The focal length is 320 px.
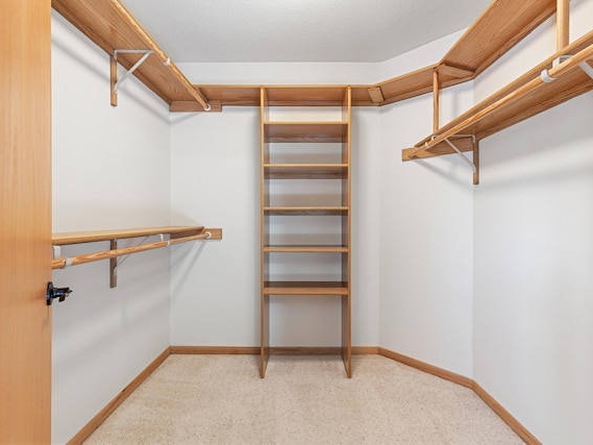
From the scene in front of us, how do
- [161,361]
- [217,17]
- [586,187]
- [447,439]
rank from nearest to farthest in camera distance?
[586,187] < [447,439] < [217,17] < [161,361]

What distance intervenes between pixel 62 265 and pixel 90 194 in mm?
639

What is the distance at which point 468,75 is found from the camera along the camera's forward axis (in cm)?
210

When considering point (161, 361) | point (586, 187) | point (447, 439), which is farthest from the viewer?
point (161, 361)

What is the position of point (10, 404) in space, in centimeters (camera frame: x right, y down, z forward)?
(-68, 43, 78)

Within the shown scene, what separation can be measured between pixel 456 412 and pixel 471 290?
751mm

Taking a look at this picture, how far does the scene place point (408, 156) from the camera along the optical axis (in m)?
2.43

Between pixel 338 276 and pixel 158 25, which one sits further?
pixel 338 276

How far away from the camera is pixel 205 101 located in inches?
102

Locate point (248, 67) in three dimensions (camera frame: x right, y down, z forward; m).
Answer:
(-0.40, -1.29, 2.67)

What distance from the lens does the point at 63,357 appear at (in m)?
1.51

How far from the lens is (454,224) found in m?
2.21

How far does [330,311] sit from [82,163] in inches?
79.4

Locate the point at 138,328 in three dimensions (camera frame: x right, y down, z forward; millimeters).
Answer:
(-1070, 718, 2186)

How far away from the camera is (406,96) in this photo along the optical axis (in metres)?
2.44

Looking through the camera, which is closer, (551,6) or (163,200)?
(551,6)

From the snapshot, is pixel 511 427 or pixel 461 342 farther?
pixel 461 342

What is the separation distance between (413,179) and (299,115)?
1061 mm

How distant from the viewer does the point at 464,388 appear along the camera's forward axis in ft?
6.99

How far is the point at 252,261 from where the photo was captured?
2.70 metres

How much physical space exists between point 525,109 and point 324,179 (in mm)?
1450

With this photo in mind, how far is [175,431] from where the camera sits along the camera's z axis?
1733 mm

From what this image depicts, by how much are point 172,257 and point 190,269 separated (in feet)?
0.57
